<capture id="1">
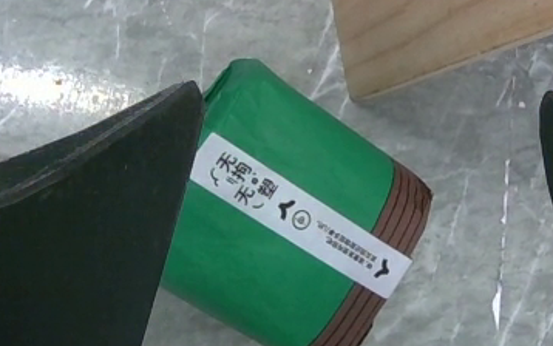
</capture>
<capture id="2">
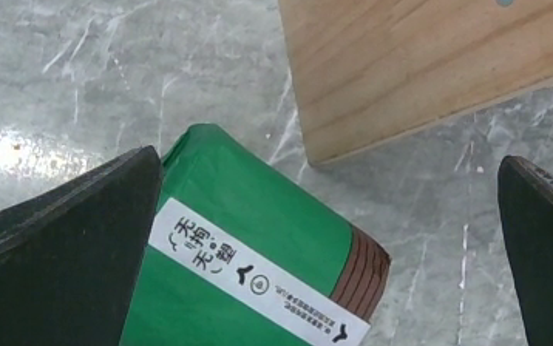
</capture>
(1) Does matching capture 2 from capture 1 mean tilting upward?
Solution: Yes
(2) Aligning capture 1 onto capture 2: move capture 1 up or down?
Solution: Down
